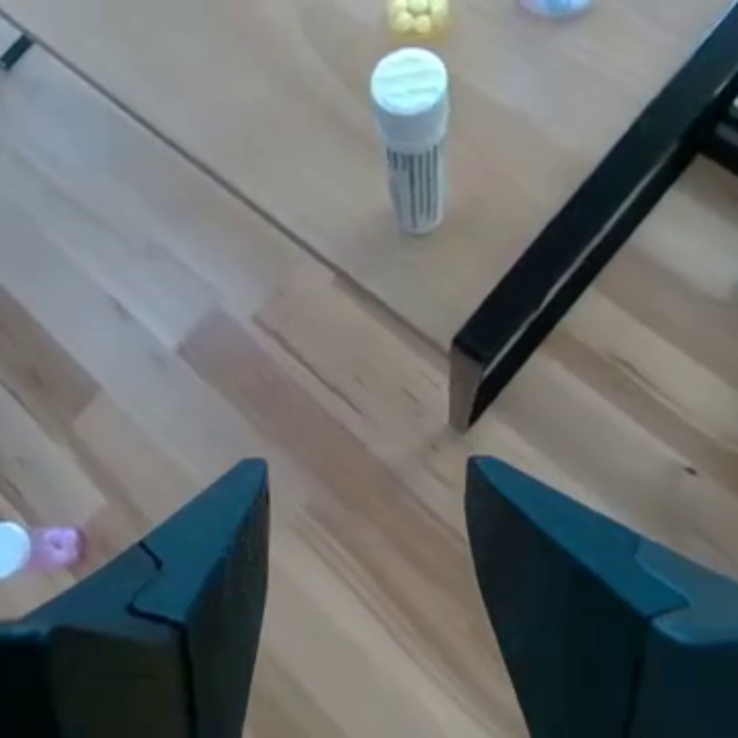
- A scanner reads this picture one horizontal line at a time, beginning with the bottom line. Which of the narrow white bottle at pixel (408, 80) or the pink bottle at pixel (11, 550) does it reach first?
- the pink bottle
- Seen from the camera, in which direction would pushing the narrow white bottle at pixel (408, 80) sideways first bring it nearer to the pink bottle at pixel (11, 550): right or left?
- left
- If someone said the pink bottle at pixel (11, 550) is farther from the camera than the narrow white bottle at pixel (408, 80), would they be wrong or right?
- right
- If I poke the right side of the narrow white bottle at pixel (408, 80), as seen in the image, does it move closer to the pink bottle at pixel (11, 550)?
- yes
